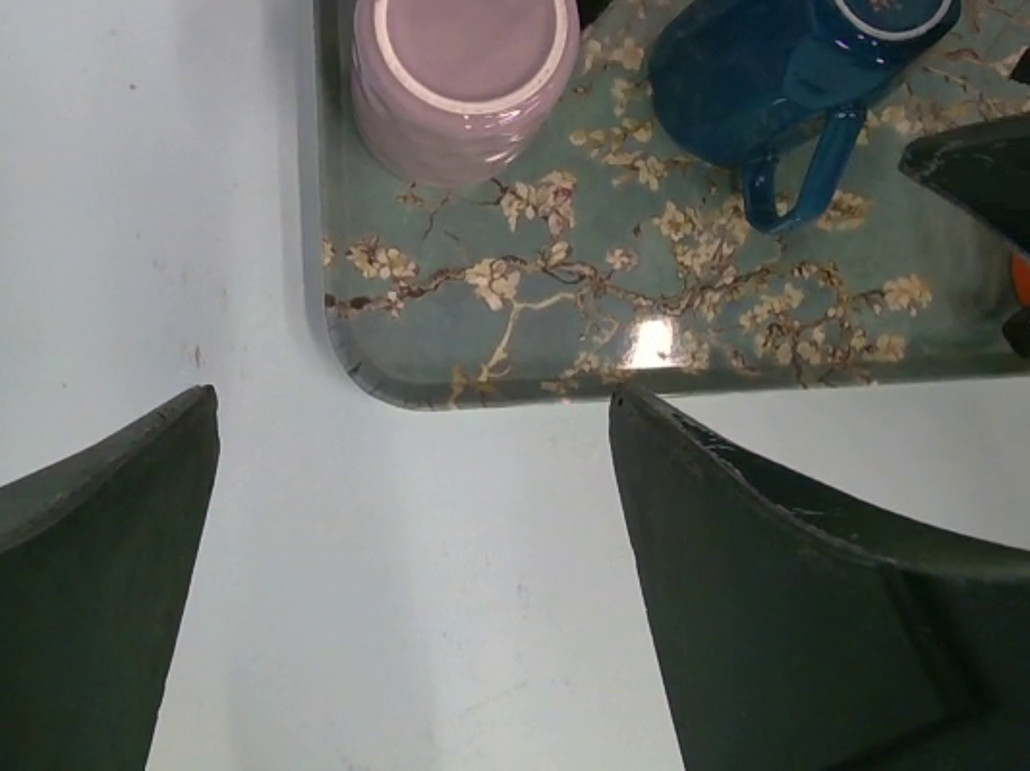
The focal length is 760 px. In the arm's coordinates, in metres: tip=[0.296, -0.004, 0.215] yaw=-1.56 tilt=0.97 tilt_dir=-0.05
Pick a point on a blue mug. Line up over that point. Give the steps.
Blue mug: at (804, 35)
Spot straight below the gripper: (383, 388)
Gap right in the image ~ 0.145 m
Gap up in the image ~ 0.124 m
Image right, in the arm's axes = (cos(yaw), sin(yaw)) = (cos(-1.56), sin(-1.56)) = (0.011, -1.000)
Image up, in the arm's axes = (-sin(yaw), cos(yaw)) = (1.000, 0.011)
Move = gap right * image right + gap up * image up = 0.145 * (0.011, -1.000) + 0.124 * (1.000, 0.011) = (0.126, -0.144) m
Target = tip + move = (0.296, -0.004) + (0.126, -0.144) = (0.422, -0.148) m
Distance to move = sqrt(0.126**2 + (-0.144)**2) = 0.191 m
Lined up to begin with (within 0.02 m)? 0.191 >= 0.02, so no
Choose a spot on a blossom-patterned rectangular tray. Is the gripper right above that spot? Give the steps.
Blossom-patterned rectangular tray: at (605, 263)
Spot straight below the gripper: (383, 388)
Gap right in the image ~ 0.107 m
Gap up in the image ~ 0.058 m
Image right, in the arm's axes = (cos(yaw), sin(yaw)) = (cos(-1.56), sin(-1.56)) = (0.011, -1.000)
Image up, in the arm's axes = (-sin(yaw), cos(yaw)) = (1.000, 0.011)
Move = gap right * image right + gap up * image up = 0.107 * (0.011, -1.000) + 0.058 * (1.000, 0.011) = (0.059, -0.106) m
Target = tip + move = (0.296, -0.004) + (0.059, -0.106) = (0.355, -0.110) m
Distance to move = sqrt(0.059**2 + (-0.106)**2) = 0.121 m
Lined up (within 0.02 m)? 0.121 >= 0.02, so no
